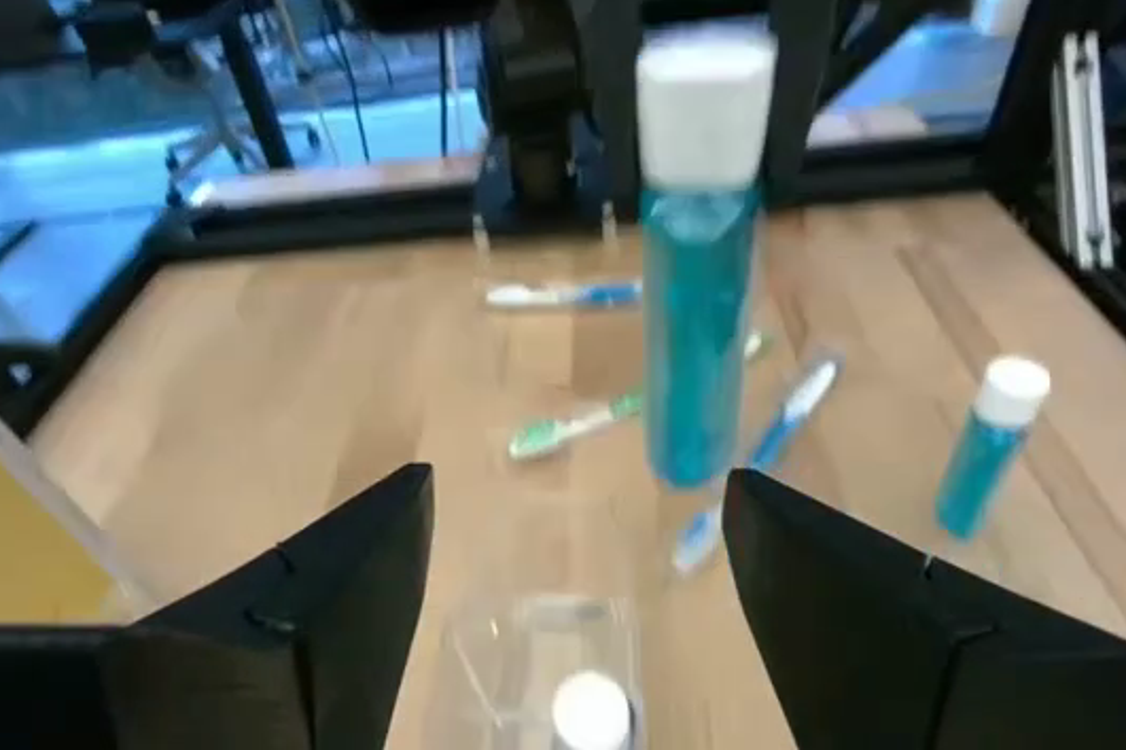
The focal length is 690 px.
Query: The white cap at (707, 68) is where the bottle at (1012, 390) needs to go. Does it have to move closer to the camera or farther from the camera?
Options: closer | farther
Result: closer
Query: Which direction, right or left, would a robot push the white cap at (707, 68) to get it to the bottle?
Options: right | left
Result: right
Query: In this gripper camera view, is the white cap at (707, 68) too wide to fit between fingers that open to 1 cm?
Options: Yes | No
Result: Yes
